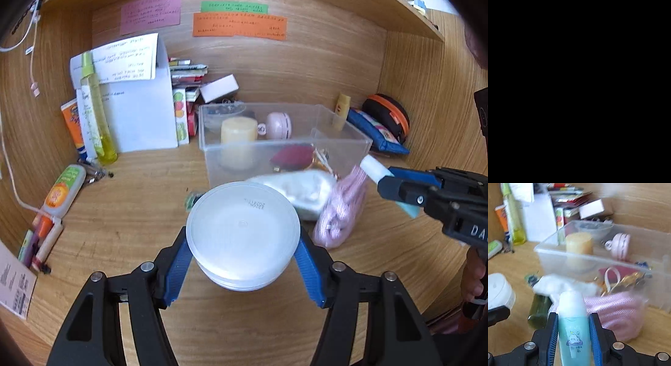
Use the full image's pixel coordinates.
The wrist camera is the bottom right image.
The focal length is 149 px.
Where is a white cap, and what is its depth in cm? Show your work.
Position in the image: (572, 304)
Endpoints: (559, 305), (585, 303)
Size in the image = sqrt((585 - 559)**2 + (305 - 303)**2) = 26 px
Real size ~ 2.2 cm
Depth = focal length * real size / size in the image = 149 * 2.2 / 26 = 12.6 cm
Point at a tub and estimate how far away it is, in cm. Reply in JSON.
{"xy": [491, 295], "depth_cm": 15.7}
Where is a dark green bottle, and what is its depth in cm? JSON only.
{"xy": [538, 311], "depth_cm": 19.6}
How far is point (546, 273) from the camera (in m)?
0.300
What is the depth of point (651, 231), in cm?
28.3
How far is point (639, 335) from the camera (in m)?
0.190
